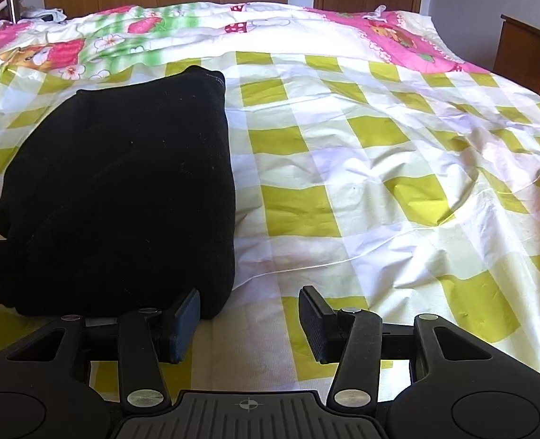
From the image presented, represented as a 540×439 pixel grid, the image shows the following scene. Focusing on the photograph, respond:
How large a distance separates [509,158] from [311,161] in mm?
255

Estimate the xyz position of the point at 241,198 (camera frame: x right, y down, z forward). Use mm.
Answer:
(-22, -16, 278)

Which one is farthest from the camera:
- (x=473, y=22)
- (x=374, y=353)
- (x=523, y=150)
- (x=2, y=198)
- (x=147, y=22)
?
(x=473, y=22)

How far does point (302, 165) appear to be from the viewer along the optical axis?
32.2cm

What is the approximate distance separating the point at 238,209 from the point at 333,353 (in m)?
0.183

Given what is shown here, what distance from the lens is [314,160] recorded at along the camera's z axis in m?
0.324

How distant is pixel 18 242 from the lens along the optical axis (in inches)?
6.34

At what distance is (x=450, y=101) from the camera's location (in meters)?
0.500

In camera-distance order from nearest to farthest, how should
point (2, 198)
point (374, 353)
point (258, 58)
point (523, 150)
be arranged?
point (374, 353), point (2, 198), point (523, 150), point (258, 58)

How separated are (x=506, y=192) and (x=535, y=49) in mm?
1125

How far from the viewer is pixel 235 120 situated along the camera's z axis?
1.273ft

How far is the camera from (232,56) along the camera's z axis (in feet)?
1.656

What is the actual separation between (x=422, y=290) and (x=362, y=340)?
0.499 ft

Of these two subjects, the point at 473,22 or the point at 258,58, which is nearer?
the point at 258,58

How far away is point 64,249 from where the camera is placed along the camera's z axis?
0.169 m

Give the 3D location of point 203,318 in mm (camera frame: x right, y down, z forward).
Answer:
(-39, 58, 200)

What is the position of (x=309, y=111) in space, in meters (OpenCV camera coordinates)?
(0.046, -0.124, 0.393)

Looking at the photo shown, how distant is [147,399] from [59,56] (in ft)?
2.319

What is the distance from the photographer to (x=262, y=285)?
215 mm

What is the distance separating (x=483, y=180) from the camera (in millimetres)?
282

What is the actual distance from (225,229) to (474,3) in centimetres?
257.9

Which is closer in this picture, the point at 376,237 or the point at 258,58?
the point at 376,237

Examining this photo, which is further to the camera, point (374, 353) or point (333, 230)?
point (333, 230)
